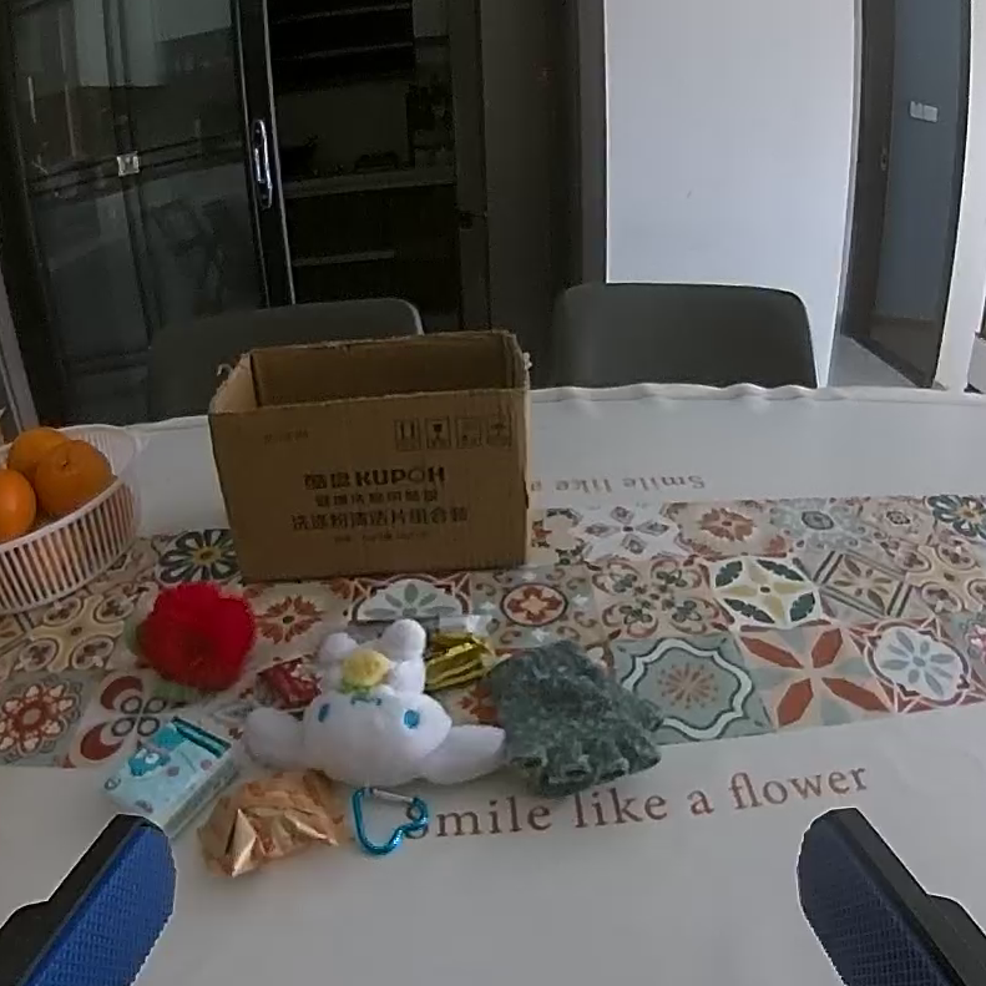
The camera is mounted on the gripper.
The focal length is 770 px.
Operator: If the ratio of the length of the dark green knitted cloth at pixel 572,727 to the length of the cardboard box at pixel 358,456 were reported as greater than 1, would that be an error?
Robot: Yes
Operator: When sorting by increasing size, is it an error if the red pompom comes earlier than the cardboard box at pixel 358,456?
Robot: No
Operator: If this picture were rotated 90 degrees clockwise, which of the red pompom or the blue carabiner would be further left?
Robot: The blue carabiner
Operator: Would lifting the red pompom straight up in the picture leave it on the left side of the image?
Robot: Yes
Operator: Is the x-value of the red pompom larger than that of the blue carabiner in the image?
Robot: No
